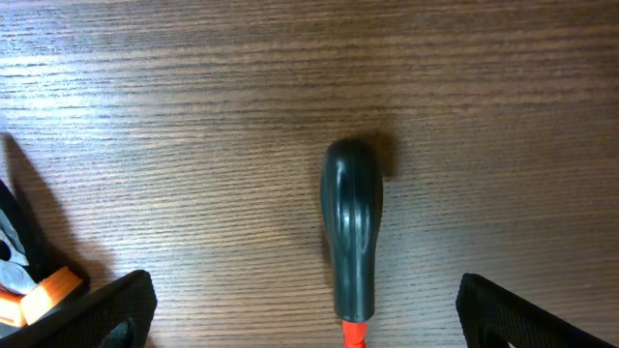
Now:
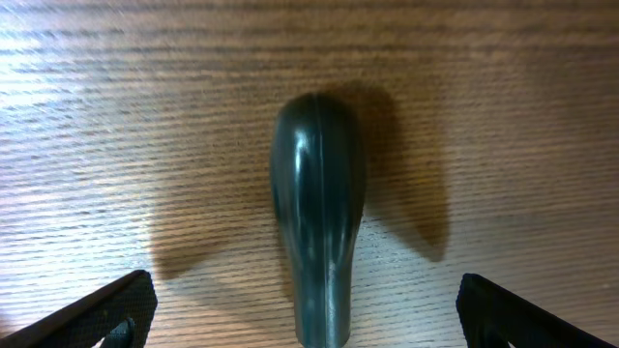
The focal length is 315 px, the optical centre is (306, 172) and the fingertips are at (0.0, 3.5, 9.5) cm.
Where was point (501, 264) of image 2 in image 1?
[492, 263]
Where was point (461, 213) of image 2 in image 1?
[457, 221]
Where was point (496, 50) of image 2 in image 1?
[471, 107]
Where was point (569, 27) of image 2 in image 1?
[521, 91]
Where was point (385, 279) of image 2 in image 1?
[401, 272]
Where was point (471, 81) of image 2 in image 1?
[455, 128]
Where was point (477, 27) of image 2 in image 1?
[456, 93]
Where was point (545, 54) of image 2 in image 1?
[506, 109]
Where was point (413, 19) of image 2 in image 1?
[412, 90]
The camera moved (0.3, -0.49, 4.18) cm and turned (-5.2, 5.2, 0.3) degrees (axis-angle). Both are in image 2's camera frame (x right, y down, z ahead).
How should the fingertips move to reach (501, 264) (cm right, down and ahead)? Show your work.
Match in image 1: (492, 263)
Lens distortion: small
Without the rotation = (492, 263) rotated by (5.2, -5.2, -0.3) degrees = (452, 228)
Shift in x = 452 - 501 = -49 px
Pixels from centre = 452 - 306 = 146 px
Depth = (focal length · move right - pixels from centre · move ahead) / shift = (315 · 0.3 - 146 · 4.18) / (-49) = (94.5 - 610.28) / (-49) = -515.78 / (-49) = 10.5 cm
Right of the camera = (x - centre x) · depth / focal length = (501 - 306) · 10.5 / 315 = 6.5 cm
Down from the camera = (y - centre y) · depth / focal length = (264 - 172) · 10.5 / 315 = 3.1 cm
From the fingertips = (right, down, depth) - fingertips = (6.5, 3.1, 10.5) - (0.0, 3.5, 9.5) = (6.5, -0.4, 1.0) cm
Between the fingers? no
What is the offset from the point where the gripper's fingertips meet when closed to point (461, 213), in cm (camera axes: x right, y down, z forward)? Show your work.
Match in image 1: (457, 221)
Lens distortion: small
Without the rotation = (457, 221) rotated by (5.2, -5.2, -0.3) degrees = (422, 190)
Shift in x = 422 - 461 = -39 px
Pixels from centre = 422 - 306 = 116 px
Depth = (focal length · move right - pixels from centre · move ahead) / shift = (315 · 0.3 - 116 · 4.18) / (-39) = (94.5 - 484.88) / (-39) = -390.38 / (-39) = 10.0 cm
Right of the camera = (x - centre x) · depth / focal length = (461 - 306) · 10.0 / 315 = 4.9 cm
Down from the camera = (y - centre y) · depth / focal length = (213 - 172) · 10.0 / 315 = 1.3 cm
From the fingertips = (right, down, depth) - fingertips = (4.9, 1.3, 10.0) - (0.0, 3.5, 9.5) = (4.9, -2.2, 0.5) cm
Between the fingers? maybe
